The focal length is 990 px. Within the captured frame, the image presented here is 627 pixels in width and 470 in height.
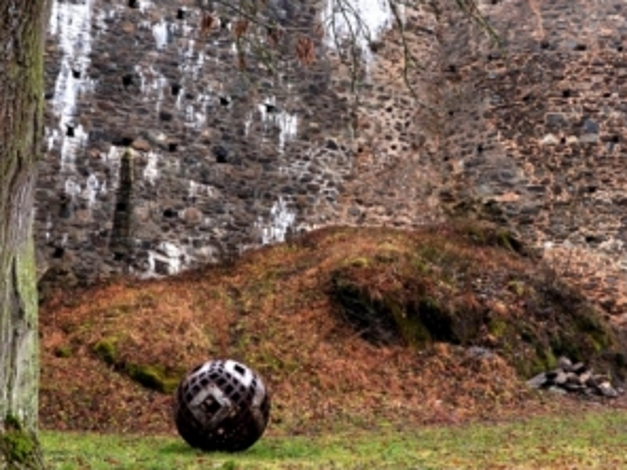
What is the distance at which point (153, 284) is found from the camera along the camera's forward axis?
15.2 metres

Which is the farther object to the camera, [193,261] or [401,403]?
[193,261]

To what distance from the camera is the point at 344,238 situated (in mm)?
16594

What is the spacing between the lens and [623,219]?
16886 millimetres

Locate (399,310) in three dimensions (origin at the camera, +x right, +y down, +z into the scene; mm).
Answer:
(1222, 1063, 13998)

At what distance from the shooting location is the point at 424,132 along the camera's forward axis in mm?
18435

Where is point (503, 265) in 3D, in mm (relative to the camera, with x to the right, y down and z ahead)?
(3051, 493, 15741)

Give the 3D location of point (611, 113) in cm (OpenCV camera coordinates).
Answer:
(532, -218, 1728)

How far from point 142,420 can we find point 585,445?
4.75 meters

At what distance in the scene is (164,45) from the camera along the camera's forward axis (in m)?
16.5

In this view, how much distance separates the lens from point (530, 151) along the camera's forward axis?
688 inches

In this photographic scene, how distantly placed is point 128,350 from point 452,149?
8.14 metres

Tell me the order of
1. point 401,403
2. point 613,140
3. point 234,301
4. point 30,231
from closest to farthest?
point 30,231
point 401,403
point 234,301
point 613,140

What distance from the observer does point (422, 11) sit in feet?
62.8

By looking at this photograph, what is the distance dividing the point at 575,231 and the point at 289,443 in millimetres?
8989

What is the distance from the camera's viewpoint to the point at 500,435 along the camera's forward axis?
10390 mm

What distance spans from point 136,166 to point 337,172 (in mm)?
3652

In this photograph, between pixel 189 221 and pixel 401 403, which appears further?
pixel 189 221

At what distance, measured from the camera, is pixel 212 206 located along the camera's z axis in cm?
1646

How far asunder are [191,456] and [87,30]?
9542mm

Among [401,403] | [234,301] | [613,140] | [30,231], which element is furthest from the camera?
[613,140]

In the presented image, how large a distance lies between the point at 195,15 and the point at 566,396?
887 centimetres

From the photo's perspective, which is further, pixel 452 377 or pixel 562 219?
pixel 562 219
